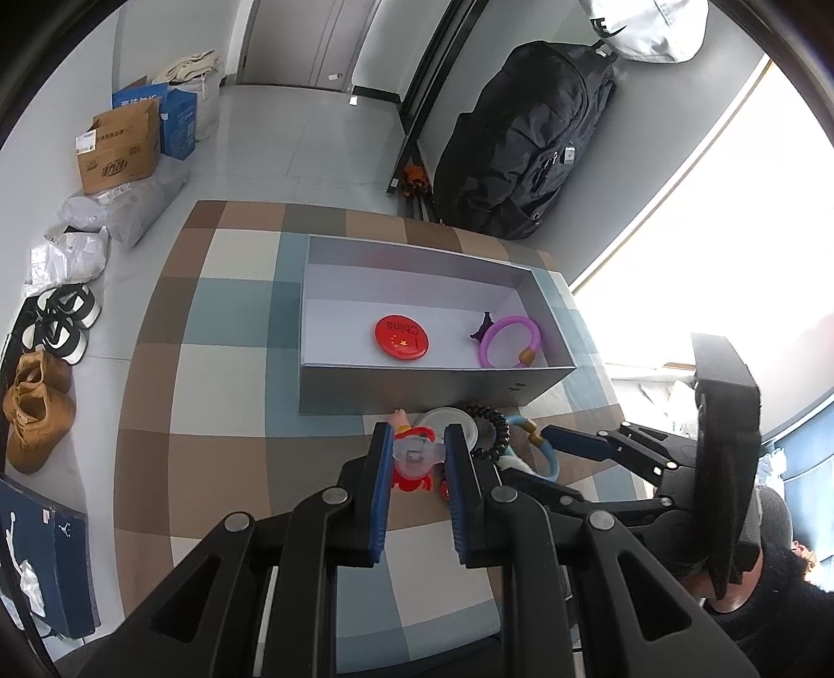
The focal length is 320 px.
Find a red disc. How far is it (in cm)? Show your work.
Position in the image: (401, 337)
Opposite edges: (375, 328), (428, 347)
Size in the image = √((428 - 375)² + (347 - 328)²) = 56 px
Real size ≈ 4.2 cm
Distance from the camera = focal length × real size / size in the image = 320 × 4.2 / 56 = 24.0 cm
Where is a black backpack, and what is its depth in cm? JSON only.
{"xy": [508, 158], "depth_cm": 43.3}
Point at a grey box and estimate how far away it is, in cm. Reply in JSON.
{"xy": [357, 283], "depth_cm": 23.3}
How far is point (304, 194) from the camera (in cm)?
95.0
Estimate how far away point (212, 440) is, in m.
0.159
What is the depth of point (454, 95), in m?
0.901
